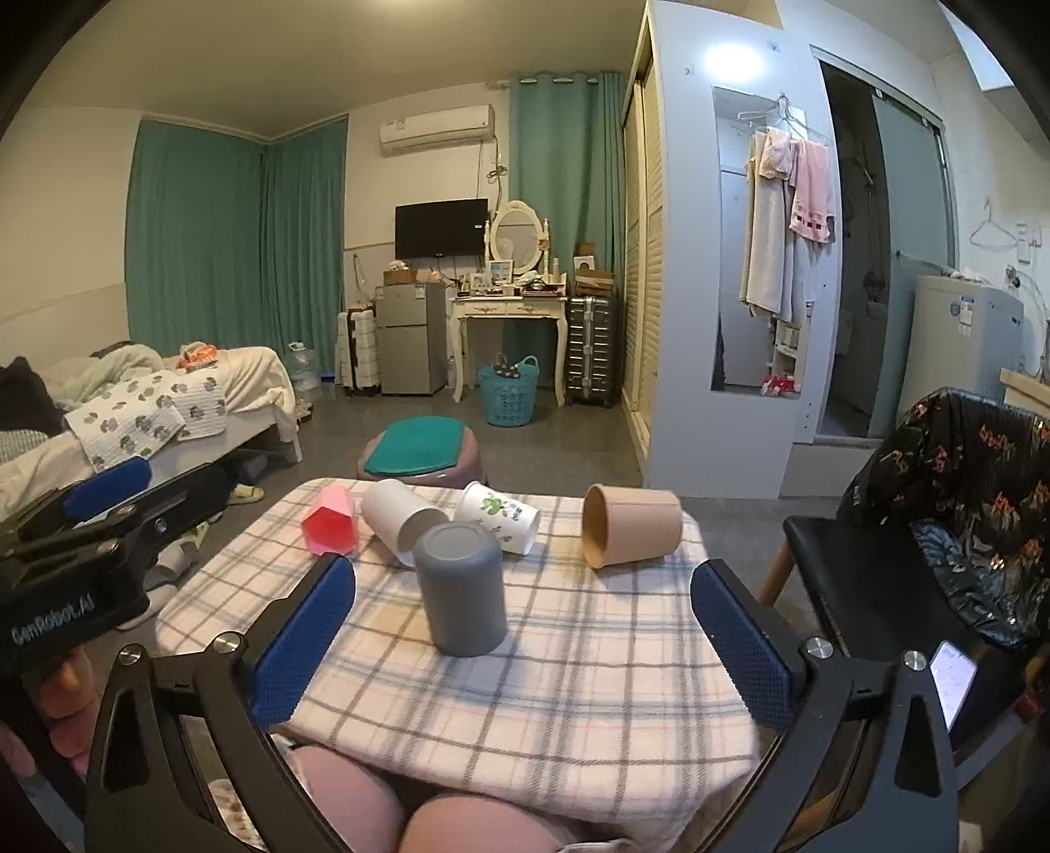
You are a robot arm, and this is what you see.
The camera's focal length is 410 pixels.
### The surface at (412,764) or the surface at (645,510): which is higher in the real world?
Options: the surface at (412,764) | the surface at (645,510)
the surface at (645,510)

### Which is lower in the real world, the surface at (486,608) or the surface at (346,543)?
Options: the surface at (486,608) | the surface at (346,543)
the surface at (346,543)

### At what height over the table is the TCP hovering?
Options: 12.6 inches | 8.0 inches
8.0 inches

